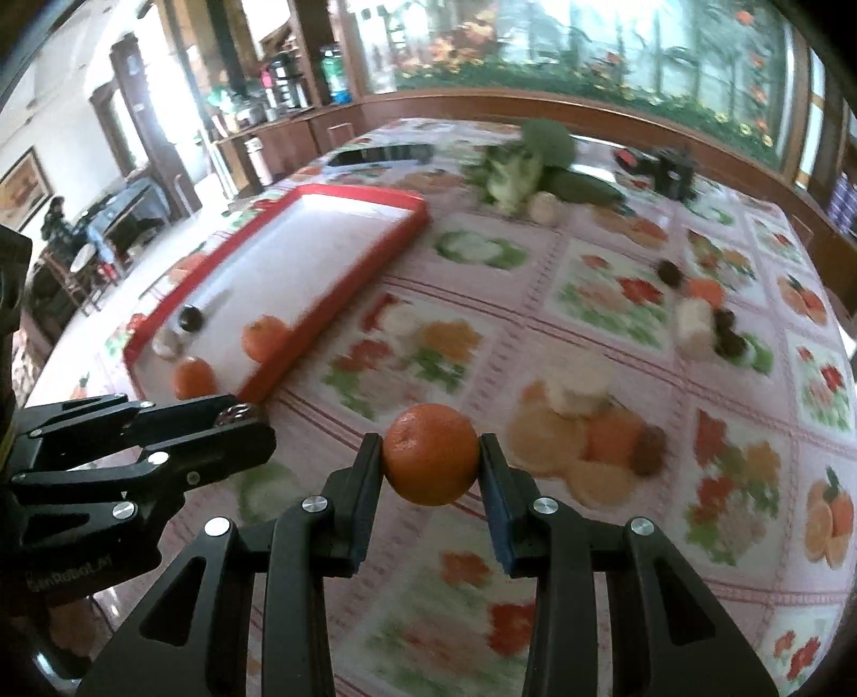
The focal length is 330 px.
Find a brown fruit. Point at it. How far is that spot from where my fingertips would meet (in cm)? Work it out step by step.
Where the fingertips would meet: pixel (428, 448), depth ≈ 12.9 cm
Brown fruit: pixel (429, 451), depth ≈ 9.9 cm
Forward = object depth − fingertip depth = 9.9 − 12.9 = -3.0 cm
Right of the fingertips ≈ 0.0 cm
Down from the fingertips ≈ -0.8 cm
Straight-line distance = √(forward² + right² + down²) = √((-3.0)² + 0.0² + (-0.8)²) = 3.1 cm
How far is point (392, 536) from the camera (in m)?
0.15
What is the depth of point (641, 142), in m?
0.75
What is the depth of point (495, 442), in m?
0.11
